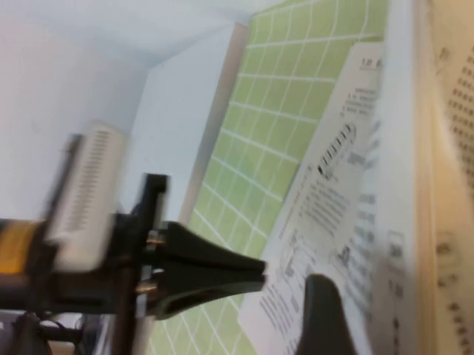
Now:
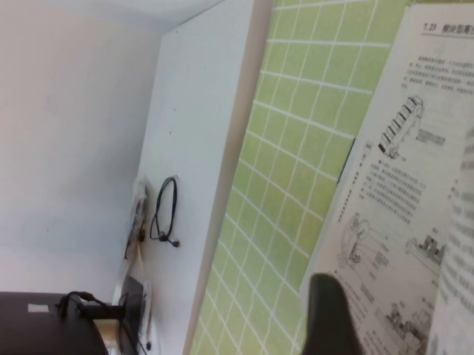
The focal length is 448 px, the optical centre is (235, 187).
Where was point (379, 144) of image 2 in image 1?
[318, 167]
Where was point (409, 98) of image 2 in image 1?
[345, 125]
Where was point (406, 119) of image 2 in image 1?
[341, 144]
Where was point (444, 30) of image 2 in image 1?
[378, 64]
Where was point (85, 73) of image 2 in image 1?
[70, 98]
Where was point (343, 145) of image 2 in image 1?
[290, 168]
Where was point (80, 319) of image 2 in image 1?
[33, 339]
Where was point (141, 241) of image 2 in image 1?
hidden
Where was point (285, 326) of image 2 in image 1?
[226, 343]
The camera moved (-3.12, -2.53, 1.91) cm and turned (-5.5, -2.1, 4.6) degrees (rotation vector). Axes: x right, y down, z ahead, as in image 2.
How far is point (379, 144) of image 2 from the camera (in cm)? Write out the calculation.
Match in image 1: (318, 167)
Lens distortion: small
Corrected for the turn = (318, 167) rotated by (5.5, 2.1, -4.6) degrees = (332, 116)
Parallax in x = 332 - 379 = -47 px
Pixels from centre = 332 - 235 = 97 px
Depth = (focal length × move right - pixels from centre × move ahead) / parallax = (448 × (-3.12) - 97 × 1.91) / (-47) = (-1397.76 - 185.27) / (-47) = -1583.03 / (-47) = 33.7 cm
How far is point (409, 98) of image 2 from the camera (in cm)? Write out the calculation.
Match in image 1: (345, 125)
Lens distortion: small
Corrected for the turn = (345, 125) rotated by (5.5, 2.1, -4.6) degrees = (358, 70)
Parallax in x = 358 - 409 = -51 px
Pixels from centre = 358 - 235 = 123 px
Depth = (focal length × move right - pixels from centre × move ahead) / parallax = (448 × (-3.12) - 123 × 1.91) / (-51) = (-1397.76 - 234.93) / (-51) = -1632.69 / (-51) = 32.0 cm
